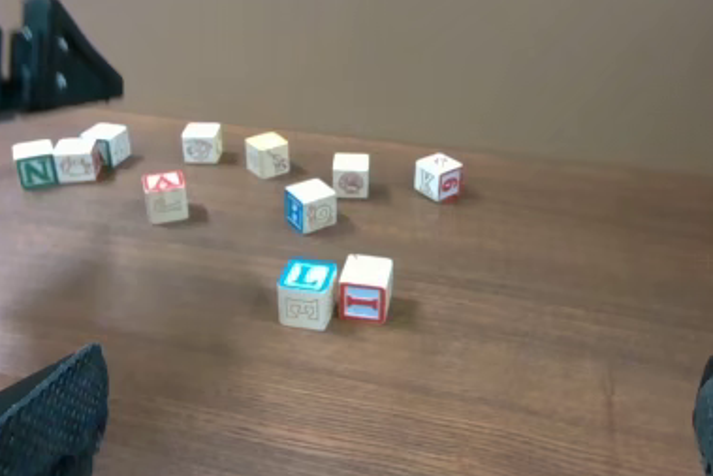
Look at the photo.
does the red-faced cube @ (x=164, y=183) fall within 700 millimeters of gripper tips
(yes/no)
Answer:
yes
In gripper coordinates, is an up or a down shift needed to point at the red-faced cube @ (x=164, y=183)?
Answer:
down
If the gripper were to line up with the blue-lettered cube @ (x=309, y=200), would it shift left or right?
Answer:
left
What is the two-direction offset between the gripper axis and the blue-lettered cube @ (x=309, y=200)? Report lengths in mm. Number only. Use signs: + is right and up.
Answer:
-73, -150
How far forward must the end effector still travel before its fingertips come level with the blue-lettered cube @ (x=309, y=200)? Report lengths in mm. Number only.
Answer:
339
